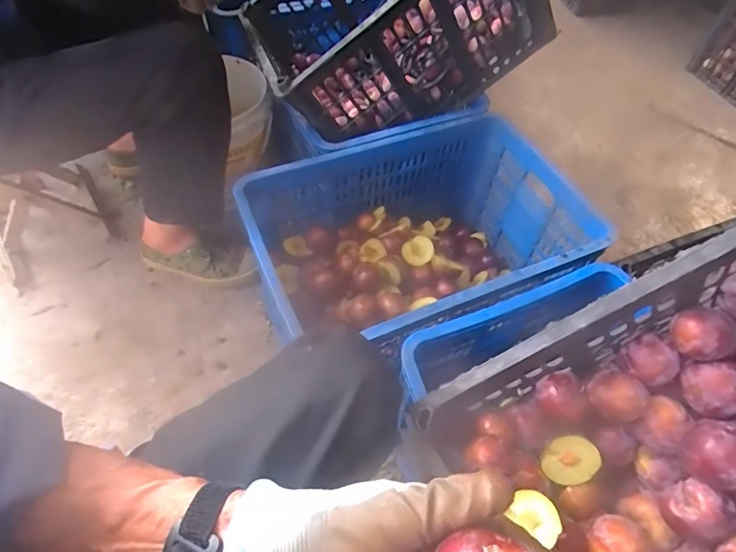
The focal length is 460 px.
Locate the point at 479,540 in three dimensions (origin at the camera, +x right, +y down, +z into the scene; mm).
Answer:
(55, 130, 226)

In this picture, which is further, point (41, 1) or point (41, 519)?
point (41, 1)

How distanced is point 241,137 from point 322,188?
286mm

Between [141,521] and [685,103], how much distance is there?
79.08 inches

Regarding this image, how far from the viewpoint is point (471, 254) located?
3.469 feet

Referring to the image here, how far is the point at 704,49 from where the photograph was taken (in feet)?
6.278

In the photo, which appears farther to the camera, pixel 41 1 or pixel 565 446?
pixel 41 1

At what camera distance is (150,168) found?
1.140 metres

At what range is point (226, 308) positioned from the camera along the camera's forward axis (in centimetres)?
99.4

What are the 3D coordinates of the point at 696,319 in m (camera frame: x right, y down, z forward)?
(0.343, 0.045, 0.479)

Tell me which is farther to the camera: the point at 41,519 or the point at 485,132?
the point at 485,132

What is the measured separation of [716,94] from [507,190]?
4.546 feet

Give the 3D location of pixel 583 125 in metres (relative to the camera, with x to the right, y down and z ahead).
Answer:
(0.717, -0.501, 1.531)

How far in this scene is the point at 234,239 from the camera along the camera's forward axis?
1.004 m

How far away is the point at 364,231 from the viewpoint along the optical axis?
3.098 feet

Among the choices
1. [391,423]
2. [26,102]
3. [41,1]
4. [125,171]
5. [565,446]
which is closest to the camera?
[391,423]

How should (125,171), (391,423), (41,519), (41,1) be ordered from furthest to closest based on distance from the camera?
(125,171), (41,1), (391,423), (41,519)

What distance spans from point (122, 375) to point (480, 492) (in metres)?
0.864

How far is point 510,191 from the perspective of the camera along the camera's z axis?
3.240ft

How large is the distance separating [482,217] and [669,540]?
0.730 m

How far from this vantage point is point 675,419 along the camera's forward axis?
496 mm

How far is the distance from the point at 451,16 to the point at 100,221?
0.900 meters

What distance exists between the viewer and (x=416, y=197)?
101.5 centimetres
